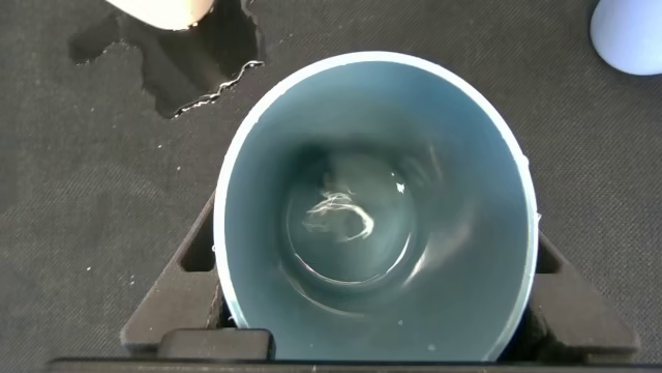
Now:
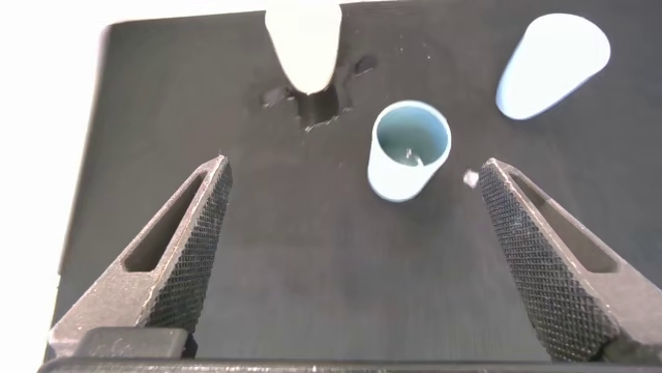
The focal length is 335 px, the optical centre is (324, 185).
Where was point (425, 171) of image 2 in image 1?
out of view
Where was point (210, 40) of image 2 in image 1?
out of view
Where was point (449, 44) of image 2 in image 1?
out of view
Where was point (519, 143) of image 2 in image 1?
[644, 136]
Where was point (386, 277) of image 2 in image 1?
out of view
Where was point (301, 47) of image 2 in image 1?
out of view
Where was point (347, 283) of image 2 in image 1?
out of view
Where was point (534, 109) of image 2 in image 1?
out of view
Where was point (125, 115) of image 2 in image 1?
out of view
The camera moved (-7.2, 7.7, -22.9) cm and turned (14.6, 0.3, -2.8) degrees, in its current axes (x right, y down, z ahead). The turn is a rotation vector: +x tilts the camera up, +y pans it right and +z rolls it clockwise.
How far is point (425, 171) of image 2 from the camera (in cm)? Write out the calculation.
In image 1: out of view, so can't triangulate
Depth by eye ~ 29.4 cm
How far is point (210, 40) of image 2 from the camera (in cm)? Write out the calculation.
In image 1: out of view, so can't triangulate
Depth by eye ~ 49.1 cm
